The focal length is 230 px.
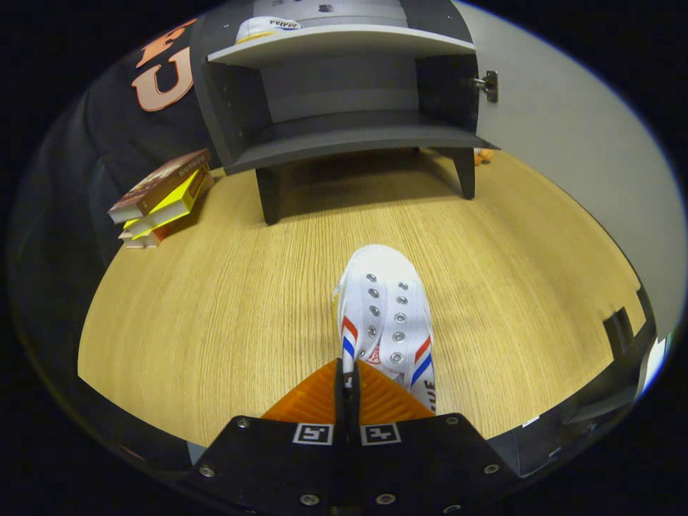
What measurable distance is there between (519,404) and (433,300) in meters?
0.165

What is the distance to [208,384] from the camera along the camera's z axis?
7.16 inches

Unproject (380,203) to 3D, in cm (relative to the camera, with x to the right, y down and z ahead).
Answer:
(5.5, -9.4, 34.4)

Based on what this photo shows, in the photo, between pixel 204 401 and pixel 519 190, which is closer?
pixel 204 401

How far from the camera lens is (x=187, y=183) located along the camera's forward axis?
1.193ft

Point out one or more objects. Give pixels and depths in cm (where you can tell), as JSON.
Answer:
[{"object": "white canvas shoe", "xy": [388, 309]}, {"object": "grey shoe cabinet", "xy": [343, 136], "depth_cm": 26.1}, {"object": "wooden floor", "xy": [228, 314], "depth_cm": 23.9}]

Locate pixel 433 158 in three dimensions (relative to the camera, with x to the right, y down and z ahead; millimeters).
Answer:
(200, -261, 459)

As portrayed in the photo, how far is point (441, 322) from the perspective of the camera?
8.24 inches

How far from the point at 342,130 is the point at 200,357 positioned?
37.4cm

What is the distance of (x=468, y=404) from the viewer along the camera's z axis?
14.7 centimetres

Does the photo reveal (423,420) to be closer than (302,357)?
Yes

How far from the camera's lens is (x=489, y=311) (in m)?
0.208

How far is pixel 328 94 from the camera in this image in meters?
0.373

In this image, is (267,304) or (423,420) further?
(267,304)

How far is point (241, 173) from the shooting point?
496 millimetres

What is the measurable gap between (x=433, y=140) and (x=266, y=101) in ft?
1.166

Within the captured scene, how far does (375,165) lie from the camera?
440mm

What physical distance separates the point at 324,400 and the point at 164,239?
1.504ft
